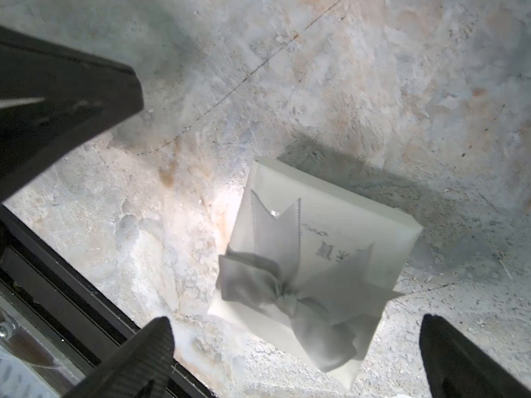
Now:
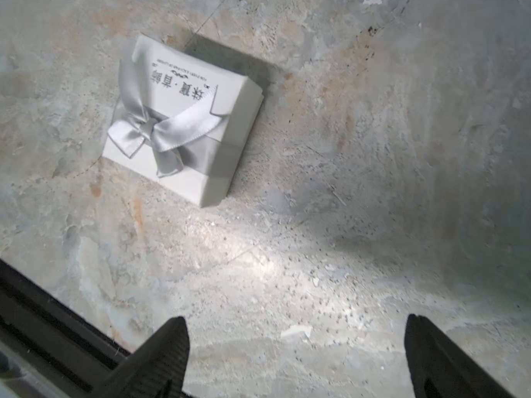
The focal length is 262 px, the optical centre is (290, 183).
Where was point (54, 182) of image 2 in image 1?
[109, 154]
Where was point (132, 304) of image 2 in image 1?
[198, 322]
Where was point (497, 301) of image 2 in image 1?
out of view
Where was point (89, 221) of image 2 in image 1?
[154, 214]
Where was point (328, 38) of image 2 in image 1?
out of view
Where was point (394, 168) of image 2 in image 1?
out of view
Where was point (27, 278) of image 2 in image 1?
[65, 260]
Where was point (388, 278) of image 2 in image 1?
out of view
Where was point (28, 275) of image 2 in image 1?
[66, 257]
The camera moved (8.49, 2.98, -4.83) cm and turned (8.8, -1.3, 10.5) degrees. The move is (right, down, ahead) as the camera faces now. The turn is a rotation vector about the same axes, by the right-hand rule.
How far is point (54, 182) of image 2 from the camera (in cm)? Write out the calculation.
Same point in image 1: (109, 154)
Lens distortion: small
Without the rotation = (109, 154) rotated by (-8.8, 1.3, -10.5) degrees = (118, 227)
Parallax in x = 118 - 54 = 64 px
Pixels from centre = 118 - 290 = -172 px
Depth = (focal length * move right - pixels from centre * move ahead) / parallax = (262 * 8.49 - (-172) * (-4.83)) / 64 = (2224.38 - 830.76) / 64 = 1393.62 / 64 = 21.8 cm
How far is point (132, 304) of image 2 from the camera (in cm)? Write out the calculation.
Same point in image 1: (198, 322)
Lens distortion: small, but non-square pixels can throw off triangulation
Depth ~ 20.0 cm
